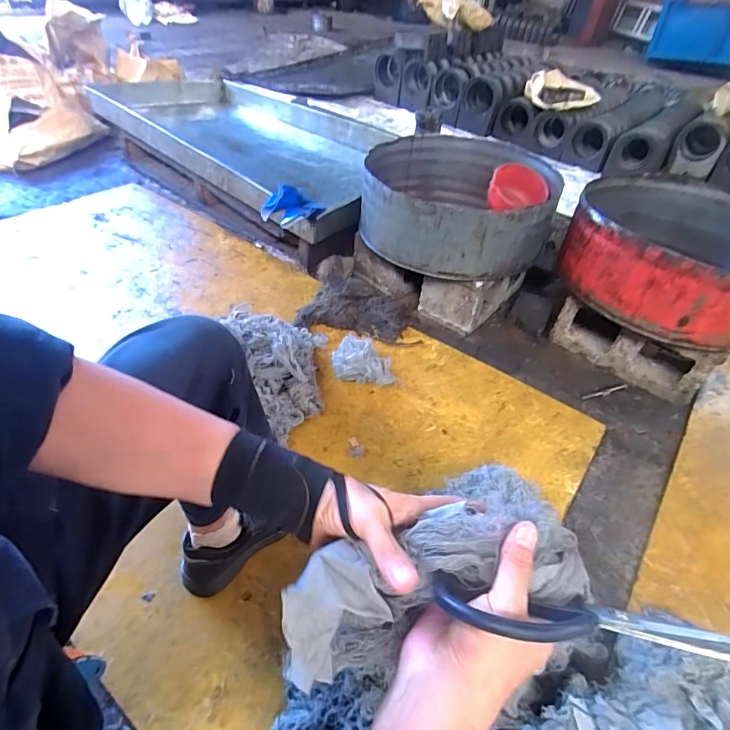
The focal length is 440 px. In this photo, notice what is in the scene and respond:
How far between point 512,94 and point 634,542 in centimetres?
225.6

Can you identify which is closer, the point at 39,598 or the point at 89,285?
the point at 39,598

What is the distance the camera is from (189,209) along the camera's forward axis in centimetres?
174.1

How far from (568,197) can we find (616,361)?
1.183 meters

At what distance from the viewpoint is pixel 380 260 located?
1333 millimetres

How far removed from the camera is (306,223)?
1304mm

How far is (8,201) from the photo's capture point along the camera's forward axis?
170.6 centimetres

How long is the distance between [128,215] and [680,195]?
5.995 ft

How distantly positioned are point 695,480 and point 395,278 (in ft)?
2.950

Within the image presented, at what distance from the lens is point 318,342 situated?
1.219m

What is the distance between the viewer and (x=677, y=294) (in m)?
0.956

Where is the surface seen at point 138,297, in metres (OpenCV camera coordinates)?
(-0.681, -0.202, 1.339)

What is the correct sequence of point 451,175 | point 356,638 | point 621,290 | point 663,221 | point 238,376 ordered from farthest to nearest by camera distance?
point 451,175
point 663,221
point 621,290
point 238,376
point 356,638

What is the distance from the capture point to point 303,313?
1242 mm

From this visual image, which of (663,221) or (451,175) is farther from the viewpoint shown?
(451,175)

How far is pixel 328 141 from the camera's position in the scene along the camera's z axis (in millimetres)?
1923

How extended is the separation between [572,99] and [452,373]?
2.004 meters

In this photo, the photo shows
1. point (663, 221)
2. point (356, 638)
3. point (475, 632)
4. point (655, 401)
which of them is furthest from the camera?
point (663, 221)

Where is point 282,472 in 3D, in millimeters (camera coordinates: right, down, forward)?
(-61, 80, 329)

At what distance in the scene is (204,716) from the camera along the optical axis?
0.637 m

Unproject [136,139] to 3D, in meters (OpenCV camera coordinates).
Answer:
(-0.971, -0.958, 1.898)

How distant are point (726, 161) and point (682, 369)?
167.1 centimetres

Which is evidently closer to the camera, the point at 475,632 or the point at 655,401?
the point at 475,632
